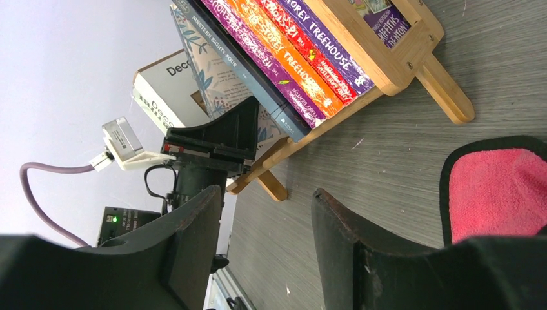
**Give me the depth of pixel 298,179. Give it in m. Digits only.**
0.511

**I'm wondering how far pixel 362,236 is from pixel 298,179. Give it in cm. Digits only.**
43.2

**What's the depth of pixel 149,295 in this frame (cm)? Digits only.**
6.3

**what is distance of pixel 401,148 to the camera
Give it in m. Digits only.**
0.325

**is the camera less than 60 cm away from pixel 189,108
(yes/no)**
Yes

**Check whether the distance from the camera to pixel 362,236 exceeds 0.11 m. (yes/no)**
No

